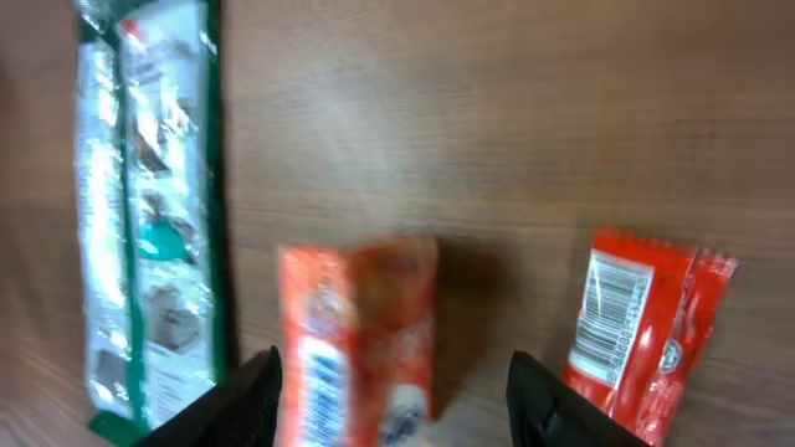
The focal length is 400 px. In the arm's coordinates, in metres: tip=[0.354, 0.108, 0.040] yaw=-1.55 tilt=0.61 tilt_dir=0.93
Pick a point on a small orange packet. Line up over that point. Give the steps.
Small orange packet: at (357, 293)
Where the gripper would land: (467, 314)
Offset right in the image ≈ -0.013 m
Offset up in the image ≈ 0.016 m
Image right, in the arm's axes = (cos(yaw), sin(yaw)) = (cos(-1.55), sin(-1.55)) = (0.021, -1.000)
Image up, in the arm's axes = (-sin(yaw), cos(yaw)) = (1.000, 0.021)
Move = offset right · image right + offset up · image up = -0.013 · (0.021, -1.000) + 0.016 · (1.000, 0.021) = (0.016, 0.013) m
New position = tip + move = (0.354, 0.108) + (0.016, 0.013) = (0.370, 0.121) m
Distance to move = √(0.016² + 0.013²) = 0.021 m
Lined up to begin with (within 0.02 m)? 0.021 ≥ 0.02, so no
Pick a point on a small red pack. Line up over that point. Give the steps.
Small red pack: at (655, 283)
Where the gripper would land: (467, 314)
Offset right in the image ≈ 0.054 m
Offset up in the image ≈ 0.019 m
Image right, in the arm's axes = (cos(yaw), sin(yaw)) = (cos(-1.55), sin(-1.55)) = (0.021, -1.000)
Image up, in the arm's axes = (-sin(yaw), cos(yaw)) = (1.000, 0.021)
Move = offset right · image right + offset up · image up = 0.054 · (0.021, -1.000) + 0.019 · (1.000, 0.021) = (0.020, -0.054) m
New position = tip + move = (0.354, 0.108) + (0.020, -0.054) = (0.374, 0.054) m
Distance to move = √(0.020² + (-0.054)²) = 0.058 m
Lined up to begin with (within 0.02 m)? 0.058 ≥ 0.02, so no
